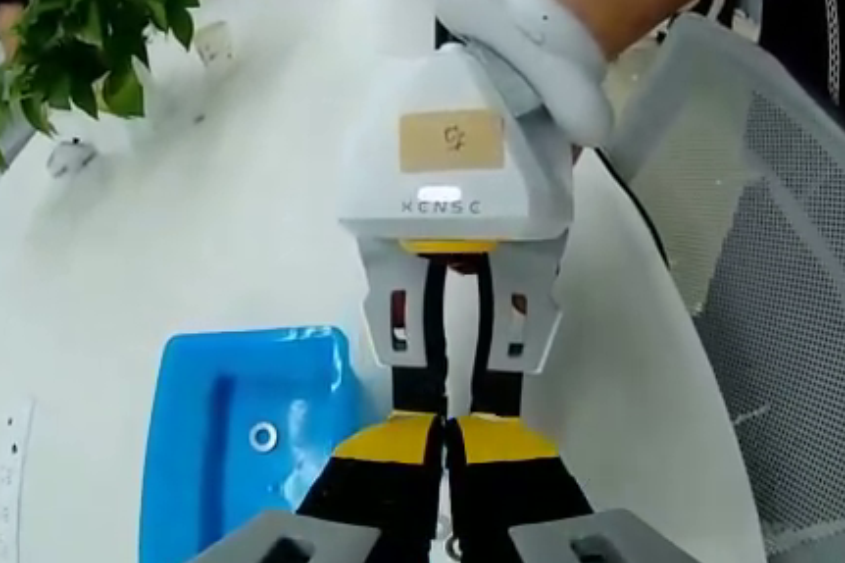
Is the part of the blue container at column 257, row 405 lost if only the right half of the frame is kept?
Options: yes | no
yes
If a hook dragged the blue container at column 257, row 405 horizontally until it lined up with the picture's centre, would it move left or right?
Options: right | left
right
